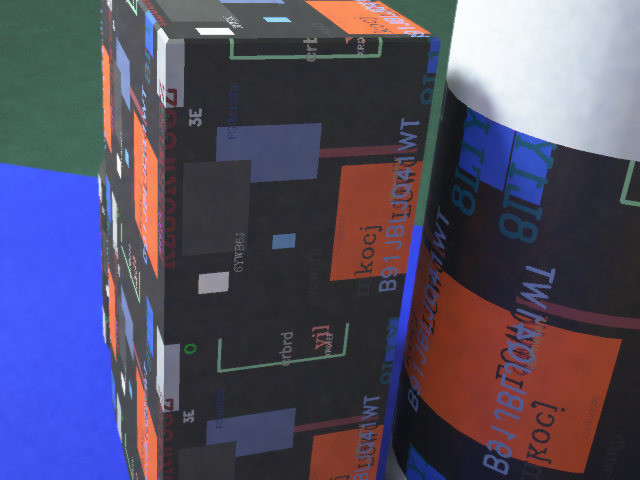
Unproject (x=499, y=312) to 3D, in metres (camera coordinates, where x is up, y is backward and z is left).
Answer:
(-0.018, -0.217, -0.044)

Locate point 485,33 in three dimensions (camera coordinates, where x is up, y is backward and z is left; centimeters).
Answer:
(4.7, -20.1, -3.7)

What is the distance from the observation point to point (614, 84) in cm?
18.3

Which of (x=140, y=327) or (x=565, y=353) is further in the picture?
(x=140, y=327)

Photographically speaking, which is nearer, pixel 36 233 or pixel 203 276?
pixel 203 276

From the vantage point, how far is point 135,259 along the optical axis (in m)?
0.248

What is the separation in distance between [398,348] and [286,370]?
17.2 centimetres

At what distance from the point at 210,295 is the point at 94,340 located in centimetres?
18.6

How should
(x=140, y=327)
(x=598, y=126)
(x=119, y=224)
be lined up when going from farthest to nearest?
(x=119, y=224)
(x=140, y=327)
(x=598, y=126)

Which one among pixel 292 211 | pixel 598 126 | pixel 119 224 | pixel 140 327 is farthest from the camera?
pixel 119 224

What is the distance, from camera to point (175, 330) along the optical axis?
212mm

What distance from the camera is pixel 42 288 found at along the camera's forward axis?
41.5 centimetres

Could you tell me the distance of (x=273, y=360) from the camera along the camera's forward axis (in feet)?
0.743

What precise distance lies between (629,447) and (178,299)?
11.8cm

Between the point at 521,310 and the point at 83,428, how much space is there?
188 mm

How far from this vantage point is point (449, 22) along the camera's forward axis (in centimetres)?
357.9

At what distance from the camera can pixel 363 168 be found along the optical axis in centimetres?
20.9

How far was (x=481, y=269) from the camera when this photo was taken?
217 millimetres

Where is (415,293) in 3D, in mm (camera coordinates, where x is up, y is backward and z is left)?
(-15, -252, -27)

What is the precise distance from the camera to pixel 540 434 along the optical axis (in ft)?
0.734

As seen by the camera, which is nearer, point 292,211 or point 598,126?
point 598,126

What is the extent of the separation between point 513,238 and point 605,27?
0.172 feet

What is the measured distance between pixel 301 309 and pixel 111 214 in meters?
0.100
